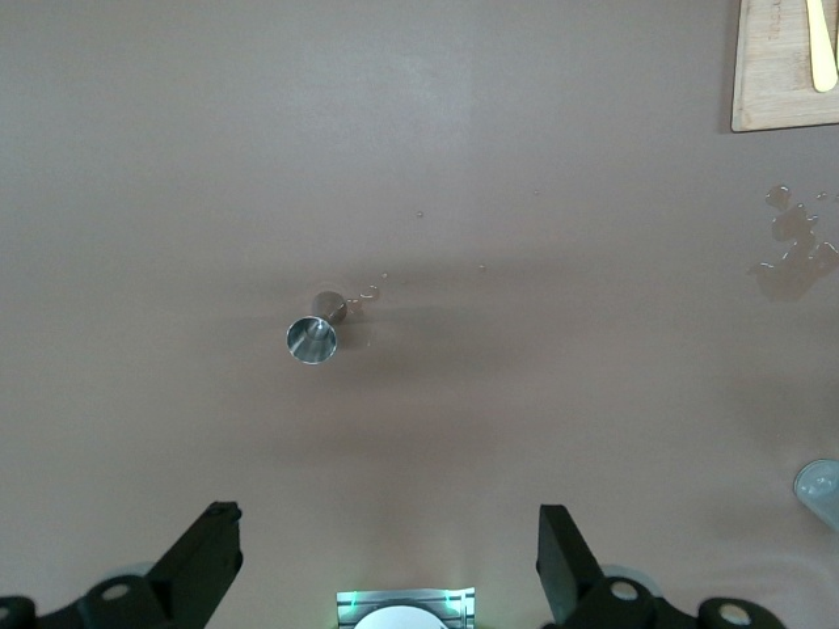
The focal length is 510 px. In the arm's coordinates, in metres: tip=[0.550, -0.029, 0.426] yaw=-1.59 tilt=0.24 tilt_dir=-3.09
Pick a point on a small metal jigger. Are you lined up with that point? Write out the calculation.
Small metal jigger: at (310, 337)
Where the gripper would land: (407, 253)
Error right in the picture ≈ -0.093 m
Error up in the picture ≈ -0.057 m
Picture right, in the arm's axes = (cos(yaw), sin(yaw)) = (cos(-1.59), sin(-1.59)) = (-0.019, -1.000)
Picture up, in the arm's axes = (-sin(yaw), cos(yaw)) = (1.000, -0.019)
Move = error right × picture right + error up × picture up = -0.093 × (-0.019, -1.000) + (-0.057) × (1.000, -0.019) = (-0.055, 0.094) m
Goal = tip + move = (0.550, -0.029) + (-0.055, 0.094) = (0.495, 0.065) m
Length of the move = √((-0.055)² + 0.094²) = 0.109 m
Lined up (within 0.02 m)? 0.109 ≥ 0.02, so no
